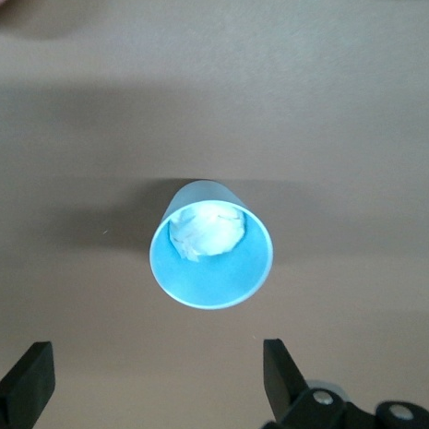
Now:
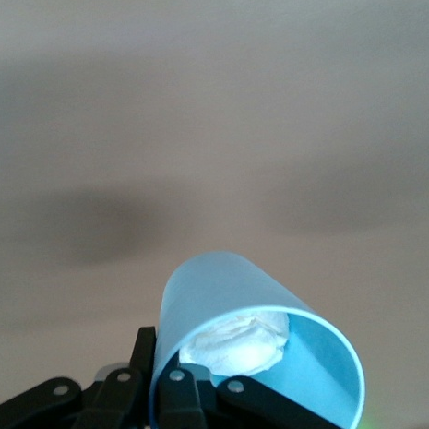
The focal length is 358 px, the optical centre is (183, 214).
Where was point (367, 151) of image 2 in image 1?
[38, 263]
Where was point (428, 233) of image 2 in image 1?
[120, 345]
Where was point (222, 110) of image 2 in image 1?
out of view
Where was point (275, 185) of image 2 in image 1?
out of view
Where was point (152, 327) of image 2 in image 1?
on the gripper
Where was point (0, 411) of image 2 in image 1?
on the gripper
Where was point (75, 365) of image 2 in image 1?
out of view
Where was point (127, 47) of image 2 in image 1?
out of view
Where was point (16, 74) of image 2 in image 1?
out of view
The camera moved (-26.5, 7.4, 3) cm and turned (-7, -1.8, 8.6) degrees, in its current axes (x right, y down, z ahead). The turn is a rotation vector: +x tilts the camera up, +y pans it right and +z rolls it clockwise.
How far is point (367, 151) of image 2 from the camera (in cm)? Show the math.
Same point in image 1: (38, 263)
Lens distortion: small
Corrected for the turn = (38, 263) rotated by (7, 1.8, -8.6) degrees = (58, 239)
Parallax in x = 58 - 367 = -309 px
Pixels from centre = 58 - 183 = -125 px
Depth = (focal length · move right - pixels from centre · move ahead) / parallax = (358 · (-26.5) - (-125) · 3) / (-309) = (-9487 - (-375)) / (-309) = -9112 / (-309) = 29.5 cm
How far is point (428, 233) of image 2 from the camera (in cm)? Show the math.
Same point in image 1: (120, 345)
Lens distortion: small
Corrected for the turn = (120, 345) rotated by (7, 1.8, -8.6) degrees = (150, 304)
Parallax in x = 150 - 428 = -278 px
Pixels from centre = 150 - 183 = -33 px
Depth = (focal length · move right - pixels from centre · move ahead) / parallax = (358 · (-26.5) - (-33) · 3) / (-278) = (-9487 - (-99)) / (-278) = -9388 / (-278) = 33.8 cm
